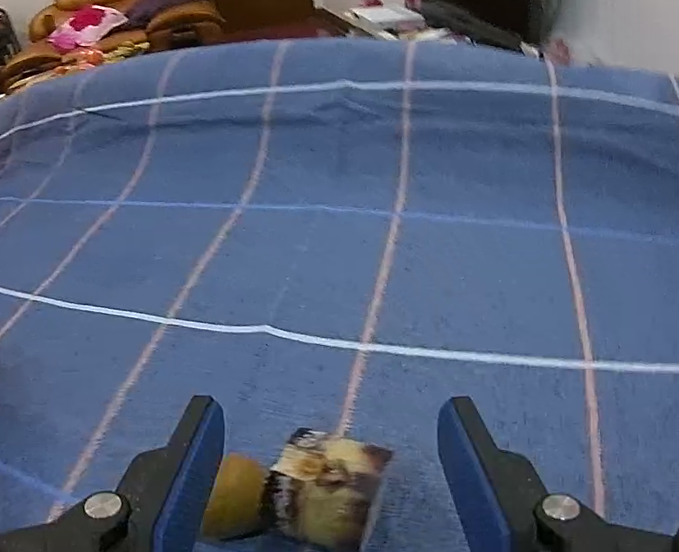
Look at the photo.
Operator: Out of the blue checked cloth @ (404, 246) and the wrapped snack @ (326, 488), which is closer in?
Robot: the wrapped snack
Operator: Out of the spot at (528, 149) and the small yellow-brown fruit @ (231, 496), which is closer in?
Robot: the small yellow-brown fruit @ (231, 496)
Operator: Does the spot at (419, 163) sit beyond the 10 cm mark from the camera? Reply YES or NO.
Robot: YES
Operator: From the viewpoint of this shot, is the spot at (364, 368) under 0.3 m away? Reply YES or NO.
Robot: YES
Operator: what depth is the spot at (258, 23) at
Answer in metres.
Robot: 3.891 m
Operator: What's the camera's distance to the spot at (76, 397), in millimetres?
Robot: 184 mm
